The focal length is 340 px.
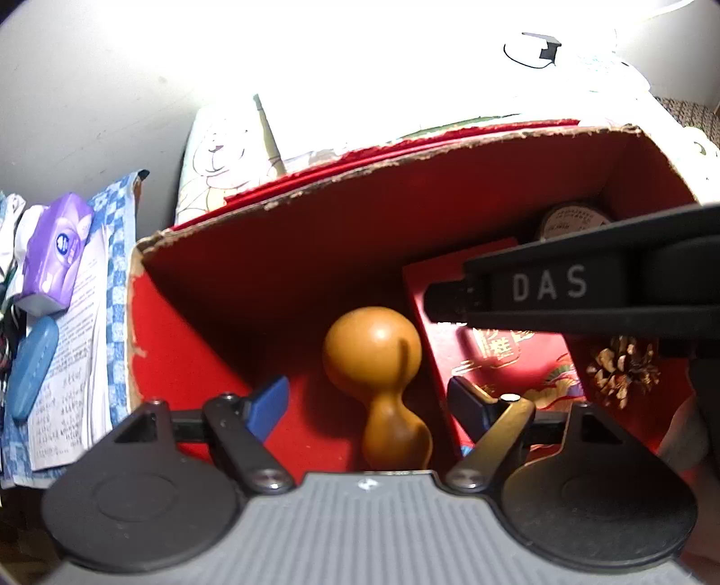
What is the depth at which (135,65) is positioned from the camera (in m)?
0.29

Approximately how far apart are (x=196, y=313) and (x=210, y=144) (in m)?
0.28

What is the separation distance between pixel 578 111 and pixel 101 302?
62.1 cm

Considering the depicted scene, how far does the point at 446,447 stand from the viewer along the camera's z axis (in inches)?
7.43

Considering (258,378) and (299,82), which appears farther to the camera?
(299,82)

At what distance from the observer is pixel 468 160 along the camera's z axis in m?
0.14

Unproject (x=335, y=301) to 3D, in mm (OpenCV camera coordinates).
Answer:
(-23, 2, 226)

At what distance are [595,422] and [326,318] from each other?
18.7 cm

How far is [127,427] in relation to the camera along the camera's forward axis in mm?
66

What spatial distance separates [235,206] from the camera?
0.13 metres

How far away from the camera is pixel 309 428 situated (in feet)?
0.68

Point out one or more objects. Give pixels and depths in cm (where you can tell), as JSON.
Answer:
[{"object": "oblong case", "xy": [32, 374]}, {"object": "printed leaflet", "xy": [74, 360]}, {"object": "bear-print bag", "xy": [221, 167], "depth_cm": 32.5}, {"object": "tissue pack", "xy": [56, 252]}, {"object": "flat gift box", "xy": [509, 360], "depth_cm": 17.1}, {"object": "pinecone", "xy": [623, 371], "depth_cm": 16.7}]

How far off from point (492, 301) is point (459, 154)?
86mm

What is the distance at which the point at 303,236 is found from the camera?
155 mm

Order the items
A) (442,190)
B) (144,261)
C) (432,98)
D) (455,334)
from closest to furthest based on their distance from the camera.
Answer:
(144,261) → (442,190) → (455,334) → (432,98)

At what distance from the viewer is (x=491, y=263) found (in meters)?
0.07

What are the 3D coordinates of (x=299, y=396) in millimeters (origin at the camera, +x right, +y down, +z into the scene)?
(-48, 66, 216)

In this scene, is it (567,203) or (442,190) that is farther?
(567,203)
